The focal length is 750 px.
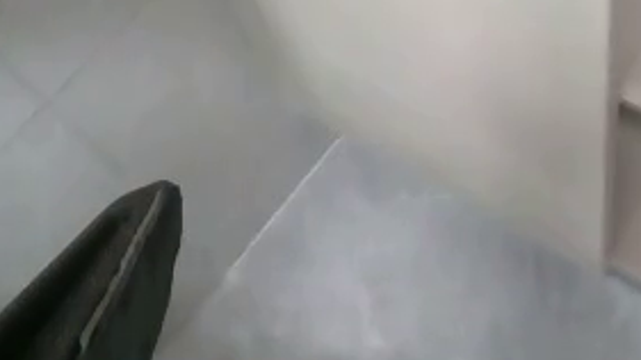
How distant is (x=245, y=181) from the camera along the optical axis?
0.968m

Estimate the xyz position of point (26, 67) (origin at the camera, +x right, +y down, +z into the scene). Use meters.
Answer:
(-0.257, -0.099, 0.700)

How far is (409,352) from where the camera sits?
2.966 feet

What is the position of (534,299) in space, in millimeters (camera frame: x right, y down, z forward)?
(257, 143, 860)

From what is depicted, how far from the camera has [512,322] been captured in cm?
86.3

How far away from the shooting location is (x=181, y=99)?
834 millimetres

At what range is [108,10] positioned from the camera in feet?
2.378

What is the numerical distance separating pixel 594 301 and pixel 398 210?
0.279 meters

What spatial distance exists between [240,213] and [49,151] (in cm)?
29.4

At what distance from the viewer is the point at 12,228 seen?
2.544 ft

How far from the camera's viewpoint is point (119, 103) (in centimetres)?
78.5

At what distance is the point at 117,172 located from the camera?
2.709 ft

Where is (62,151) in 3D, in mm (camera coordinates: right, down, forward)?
(-249, -27, 768)

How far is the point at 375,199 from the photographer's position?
99.6cm

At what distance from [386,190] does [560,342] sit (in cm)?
30.5

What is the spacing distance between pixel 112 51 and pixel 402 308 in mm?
451
